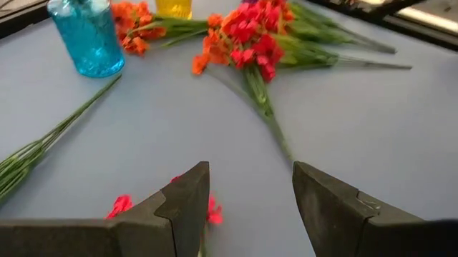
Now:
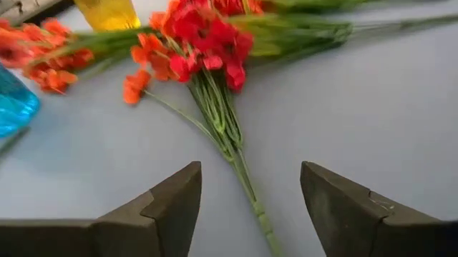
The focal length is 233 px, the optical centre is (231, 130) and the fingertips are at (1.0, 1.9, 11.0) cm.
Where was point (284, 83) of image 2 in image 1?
[296, 83]
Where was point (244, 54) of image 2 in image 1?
[277, 59]
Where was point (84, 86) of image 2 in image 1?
[156, 54]
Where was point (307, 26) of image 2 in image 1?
[313, 50]
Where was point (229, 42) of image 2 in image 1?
[271, 50]
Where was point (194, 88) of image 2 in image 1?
[245, 73]
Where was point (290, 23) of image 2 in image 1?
[305, 46]
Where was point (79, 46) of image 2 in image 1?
[160, 25]
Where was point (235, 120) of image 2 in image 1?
[269, 99]
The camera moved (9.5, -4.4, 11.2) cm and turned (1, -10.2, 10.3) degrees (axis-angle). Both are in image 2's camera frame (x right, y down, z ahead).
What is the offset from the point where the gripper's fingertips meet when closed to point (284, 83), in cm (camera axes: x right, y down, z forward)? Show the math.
In image 1: (296, 83)
Lens distortion: small
Without the rotation = (296, 83) rotated by (-1, 10.2, -10.3) degrees = (333, 69)
Shift in x = 333 − 284 = 49 px
Pixels from centre = 333 − 231 = 102 px
Depth = (focal length × move right − pixels from centre × move ahead) / shift = (233 × 9.5 − 102 × 11.2) / 49 = (2213.5 − 1142.4) / 49 = 1071.1 / 49 = 21.9 cm
Right of the camera = (x − centre x) × depth / focal length = (284 − 231) × 21.9 / 233 = 5.0 cm
Down from the camera = (y − centre y) × depth / focal length = (83 − 130) × 21.9 / 233 = -4.4 cm
From the fingertips = (right, down, depth) − fingertips = (5.0, -4.4, 21.9) − (1.0, 1.9, 11.0) = (4.0, -6.3, 10.9) cm
Would closing now pinch that exact spot? no
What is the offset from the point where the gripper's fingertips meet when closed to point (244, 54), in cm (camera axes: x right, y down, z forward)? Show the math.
In image 1: (277, 59)
Lens distortion: small
Without the rotation = (277, 59) rotated by (-1, 10.2, -10.3) degrees = (307, 49)
Shift in x = 307 − 244 = 63 px
Pixels from centre = 307 − 231 = 76 px
Depth = (focal length × move right − pixels from centre × move ahead) / shift = (233 × 9.5 − 76 × 11.2) / 63 = (2213.5 − 851.2) / 63 = 1362.3 / 63 = 21.6 cm
Right of the camera = (x − centre x) × depth / focal length = (244 − 231) × 21.6 / 233 = 1.2 cm
Down from the camera = (y − centre y) × depth / focal length = (54 − 130) × 21.6 / 233 = -7.0 cm
From the fingertips = (right, down, depth) − fingertips = (1.2, -7.0, 21.6) − (1.0, 1.9, 11.0) = (0.2, -8.9, 10.6) cm
Would closing now pinch that exact spot? no
